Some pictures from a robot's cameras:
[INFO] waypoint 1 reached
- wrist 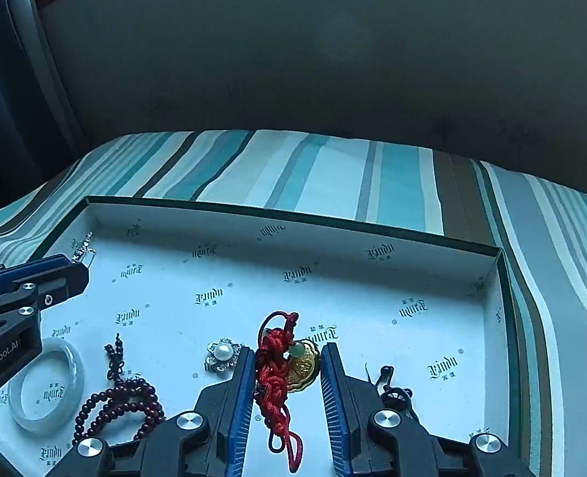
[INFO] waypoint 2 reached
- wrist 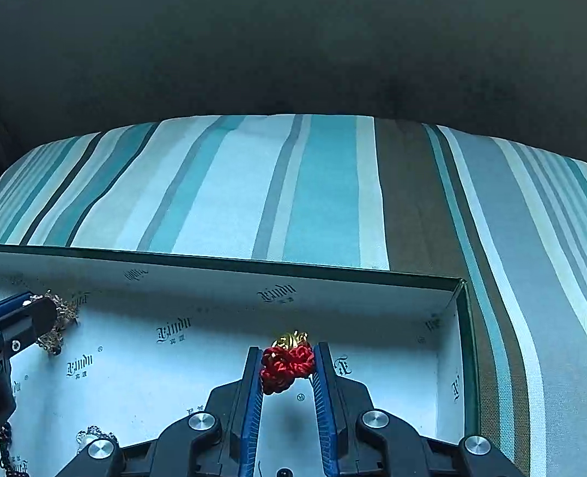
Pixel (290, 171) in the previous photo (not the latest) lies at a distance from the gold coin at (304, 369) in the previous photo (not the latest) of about 22.8 cm.
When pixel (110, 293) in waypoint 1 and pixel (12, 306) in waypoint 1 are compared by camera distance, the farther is pixel (110, 293) in waypoint 1.
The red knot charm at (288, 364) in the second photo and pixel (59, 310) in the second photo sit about 13.8 cm from each other.
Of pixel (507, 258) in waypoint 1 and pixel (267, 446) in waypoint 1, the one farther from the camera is pixel (507, 258) in waypoint 1.
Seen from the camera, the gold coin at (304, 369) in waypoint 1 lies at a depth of 11.8 cm.
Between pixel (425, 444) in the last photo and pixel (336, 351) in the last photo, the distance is 7.6 cm.
